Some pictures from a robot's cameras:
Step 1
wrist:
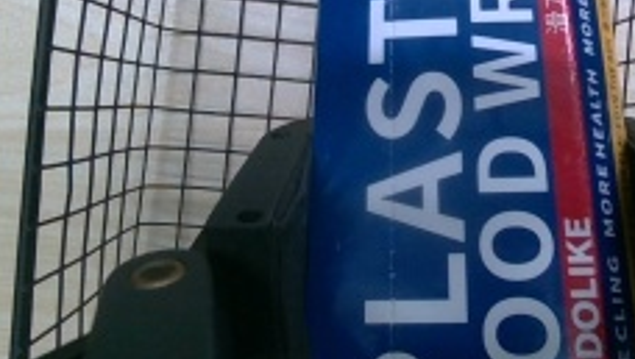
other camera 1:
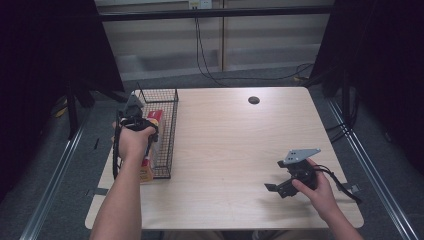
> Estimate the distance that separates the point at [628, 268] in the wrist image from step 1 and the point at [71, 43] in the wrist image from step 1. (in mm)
187
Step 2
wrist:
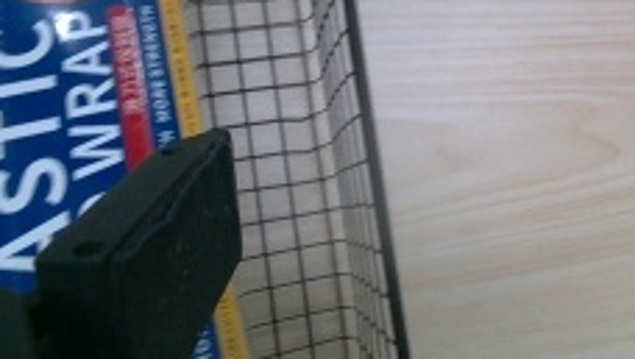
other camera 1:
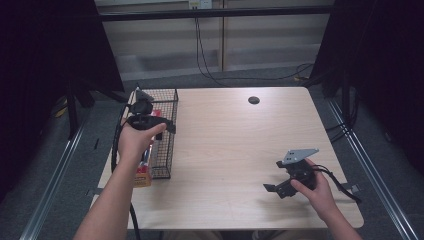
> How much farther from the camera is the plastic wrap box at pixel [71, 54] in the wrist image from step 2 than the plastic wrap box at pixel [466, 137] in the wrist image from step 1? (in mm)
72
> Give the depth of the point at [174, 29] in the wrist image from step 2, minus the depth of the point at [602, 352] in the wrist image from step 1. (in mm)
83
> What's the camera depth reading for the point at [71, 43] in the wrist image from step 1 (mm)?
207
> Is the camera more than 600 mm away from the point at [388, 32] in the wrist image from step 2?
No
